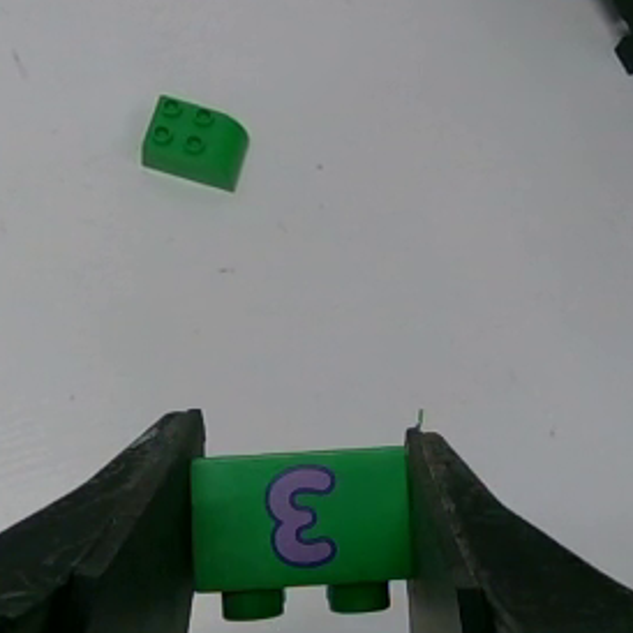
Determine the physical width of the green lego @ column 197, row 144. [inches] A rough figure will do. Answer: Somewhere near 2 inches.
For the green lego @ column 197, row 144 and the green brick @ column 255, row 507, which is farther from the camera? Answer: The green lego is further.
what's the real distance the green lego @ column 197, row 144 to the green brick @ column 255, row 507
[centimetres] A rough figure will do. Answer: Just about 36 centimetres.
